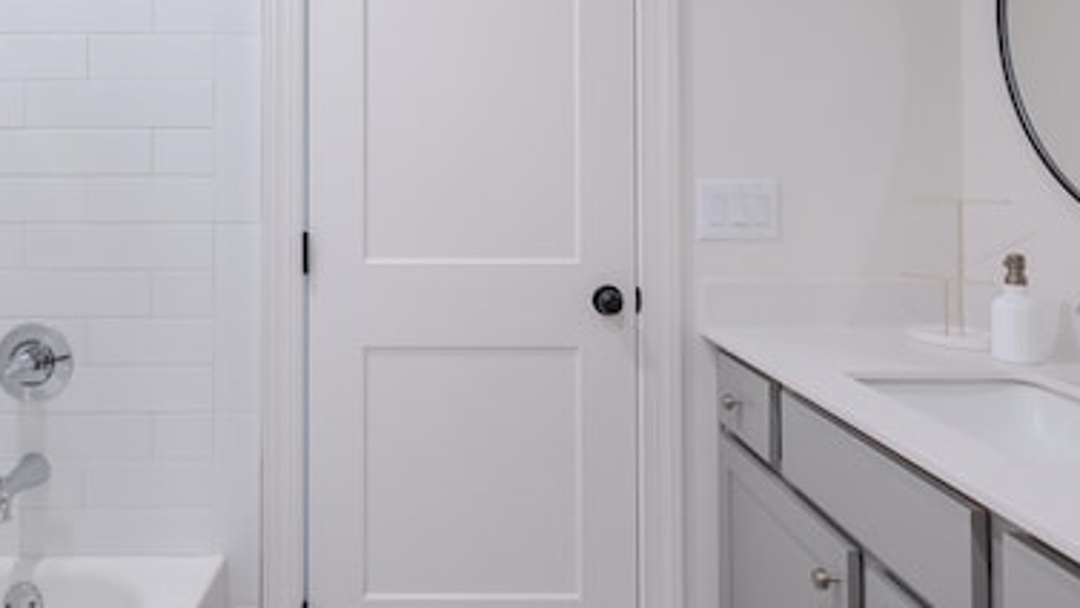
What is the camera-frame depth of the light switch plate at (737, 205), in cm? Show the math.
Edges: (695, 209), (780, 209)
Real span across the line of sight: about 18.7 cm
Span in the image = 780 - 695 = 85 px
Focal length: about 820 px
Distance = focal length * real span / span in the image = 820 * 18.7 / 85 = 180.4 cm
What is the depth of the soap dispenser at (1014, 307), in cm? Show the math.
Edges: (1015, 252), (1014, 363)
Real span across the line of sight: about 20.1 cm
Span in the image = sqrt((1015 - 1014)^2 + (363 - 252)^2) = 111 px
Distance = focal length * real span / span in the image = 820 * 20.1 / 111 = 148.5 cm
